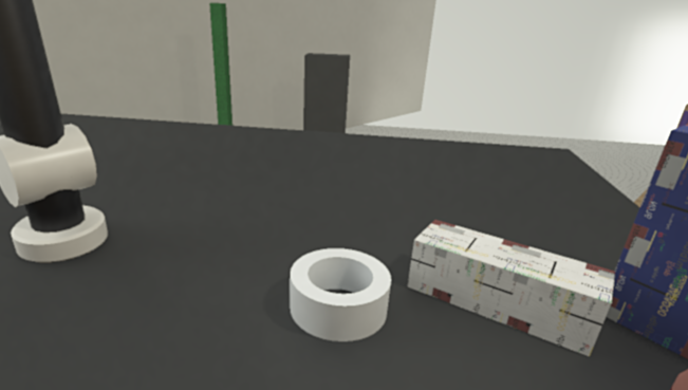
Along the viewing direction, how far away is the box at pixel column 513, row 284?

49.0 centimeters

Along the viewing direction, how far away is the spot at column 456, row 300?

53.3 centimeters

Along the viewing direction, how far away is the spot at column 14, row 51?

48.2 centimeters

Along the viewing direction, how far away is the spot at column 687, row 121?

205.7 centimeters

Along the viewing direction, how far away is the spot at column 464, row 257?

50.9 centimeters

